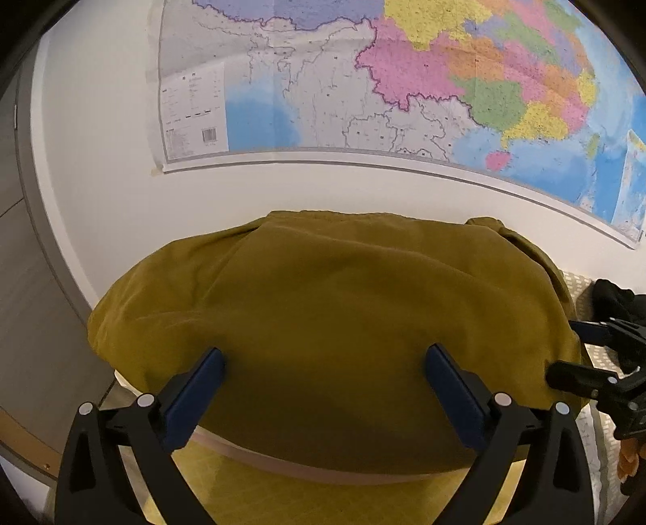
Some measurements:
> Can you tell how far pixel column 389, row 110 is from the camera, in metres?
0.228 m
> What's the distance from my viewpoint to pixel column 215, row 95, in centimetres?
24.1 cm
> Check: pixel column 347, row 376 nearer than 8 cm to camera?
nope
